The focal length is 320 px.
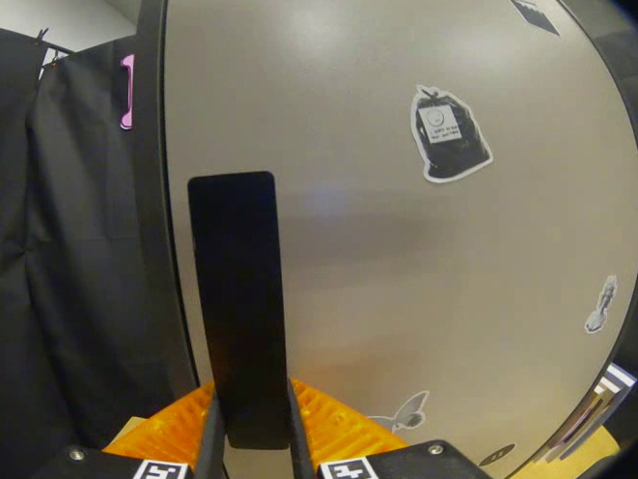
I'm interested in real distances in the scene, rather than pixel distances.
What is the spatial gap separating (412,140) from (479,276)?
95 mm

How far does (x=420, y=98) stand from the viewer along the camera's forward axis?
0.154 meters

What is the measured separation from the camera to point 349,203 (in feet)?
0.505

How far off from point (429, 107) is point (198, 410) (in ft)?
0.666

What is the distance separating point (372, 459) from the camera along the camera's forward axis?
2.68 inches

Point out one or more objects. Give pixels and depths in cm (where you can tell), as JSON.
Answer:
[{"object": "cabinet door", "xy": [406, 255], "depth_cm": 16.1}, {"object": "long black vertical handle", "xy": [235, 274]}]

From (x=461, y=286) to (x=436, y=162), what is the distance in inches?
3.12

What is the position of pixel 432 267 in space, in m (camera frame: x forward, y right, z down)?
(0.164, 0.062, 0.016)

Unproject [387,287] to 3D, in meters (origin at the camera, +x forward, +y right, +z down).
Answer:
(0.162, 0.036, 0.028)

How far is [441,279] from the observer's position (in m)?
0.166

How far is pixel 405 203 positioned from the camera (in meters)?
0.158

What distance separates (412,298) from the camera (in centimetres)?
16.5

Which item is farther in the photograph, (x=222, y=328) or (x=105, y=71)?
(x=105, y=71)

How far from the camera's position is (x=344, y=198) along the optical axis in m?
0.153

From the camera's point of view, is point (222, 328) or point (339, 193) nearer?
point (222, 328)

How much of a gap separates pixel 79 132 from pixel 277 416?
0.975 m

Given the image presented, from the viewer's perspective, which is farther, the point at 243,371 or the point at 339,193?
the point at 339,193

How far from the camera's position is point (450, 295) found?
16.8cm
